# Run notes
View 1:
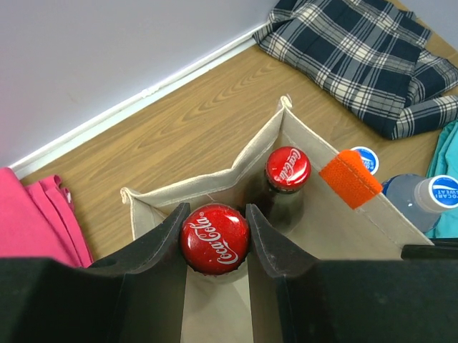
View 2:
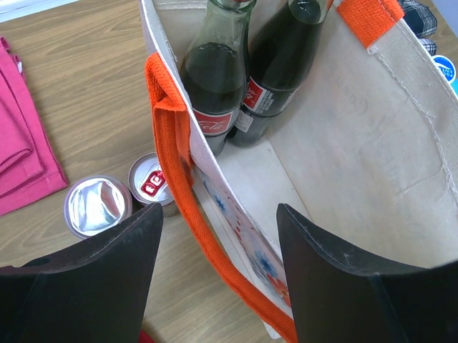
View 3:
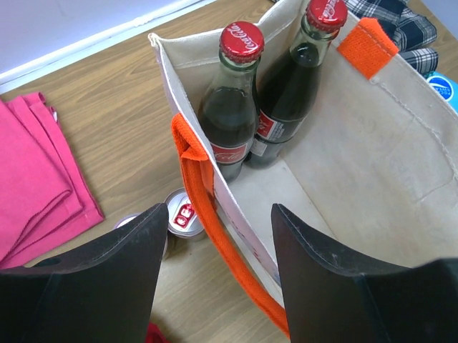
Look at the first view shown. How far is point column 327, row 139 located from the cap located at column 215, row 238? approx 42.2cm
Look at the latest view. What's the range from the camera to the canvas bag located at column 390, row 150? Roughly 26.9cm.
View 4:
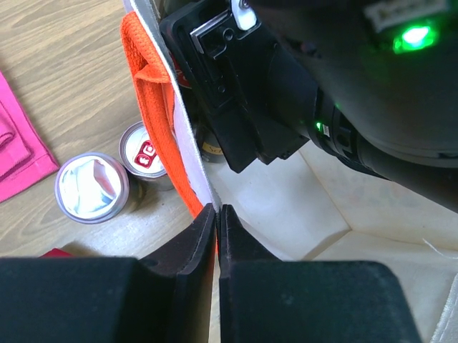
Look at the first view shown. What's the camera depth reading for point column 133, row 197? Maybe 19.5cm.
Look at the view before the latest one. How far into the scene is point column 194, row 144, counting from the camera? I'd estimate 18.2cm.
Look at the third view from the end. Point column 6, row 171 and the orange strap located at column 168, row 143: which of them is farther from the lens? Probably point column 6, row 171.
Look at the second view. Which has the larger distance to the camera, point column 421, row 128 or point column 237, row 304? The farther one is point column 237, row 304.
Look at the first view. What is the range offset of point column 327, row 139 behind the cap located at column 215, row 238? I'd say 37.7cm.
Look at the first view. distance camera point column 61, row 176 Roughly 48.2cm.
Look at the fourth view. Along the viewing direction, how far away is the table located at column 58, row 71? It's roughly 36.7cm from the lens.
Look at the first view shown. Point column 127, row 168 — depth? It's 48.0cm away.
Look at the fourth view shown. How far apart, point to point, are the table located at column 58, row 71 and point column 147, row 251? Close to 26.5cm.
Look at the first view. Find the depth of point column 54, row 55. Around 38.3cm.
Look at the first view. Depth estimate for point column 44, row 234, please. It's roughly 42.2cm from the lens.
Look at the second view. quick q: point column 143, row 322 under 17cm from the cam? No.
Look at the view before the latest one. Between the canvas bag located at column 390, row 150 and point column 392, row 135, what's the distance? Somewhere around 1.8cm.
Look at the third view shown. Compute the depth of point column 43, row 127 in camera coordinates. Point column 43, row 127 sits about 41.4cm away.
